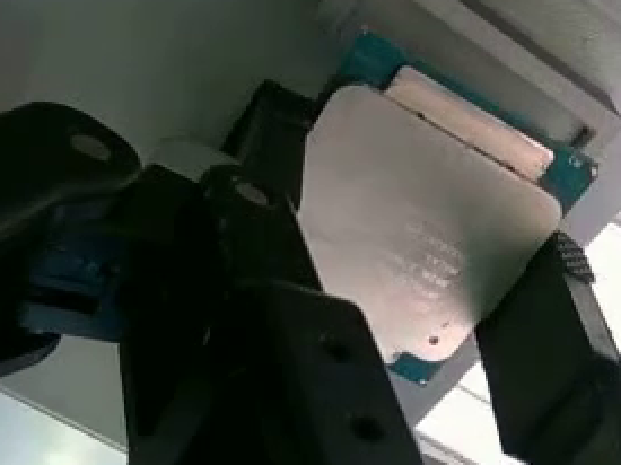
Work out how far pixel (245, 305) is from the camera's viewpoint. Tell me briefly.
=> Roughly 9.1 centimetres.
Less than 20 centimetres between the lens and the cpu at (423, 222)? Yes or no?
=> yes
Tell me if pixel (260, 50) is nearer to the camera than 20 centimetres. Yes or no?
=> yes
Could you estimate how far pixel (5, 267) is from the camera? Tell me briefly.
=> 10.1 centimetres from the camera.
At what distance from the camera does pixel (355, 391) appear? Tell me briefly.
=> Somewhere near 8.4 centimetres.
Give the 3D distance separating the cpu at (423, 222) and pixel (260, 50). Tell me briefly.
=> 4.8 centimetres or so.
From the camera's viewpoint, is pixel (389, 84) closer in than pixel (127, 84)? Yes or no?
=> yes
